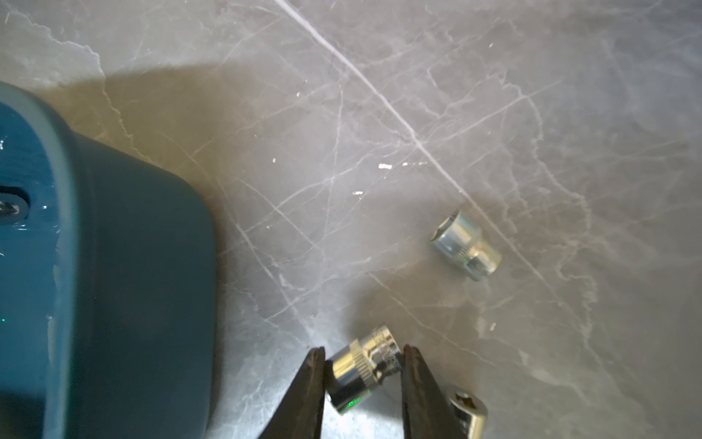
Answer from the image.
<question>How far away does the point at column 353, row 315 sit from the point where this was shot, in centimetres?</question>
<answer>Approximately 11.4 centimetres.</answer>
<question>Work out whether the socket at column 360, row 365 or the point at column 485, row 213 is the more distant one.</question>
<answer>The point at column 485, row 213.</answer>
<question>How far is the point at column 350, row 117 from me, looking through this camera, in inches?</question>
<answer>Approximately 4.9 inches.</answer>
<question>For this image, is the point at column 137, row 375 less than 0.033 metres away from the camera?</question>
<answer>No.</answer>
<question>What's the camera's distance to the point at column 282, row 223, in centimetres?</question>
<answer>Approximately 12.4 centimetres.</answer>
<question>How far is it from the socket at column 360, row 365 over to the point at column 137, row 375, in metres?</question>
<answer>Approximately 0.071 metres.</answer>
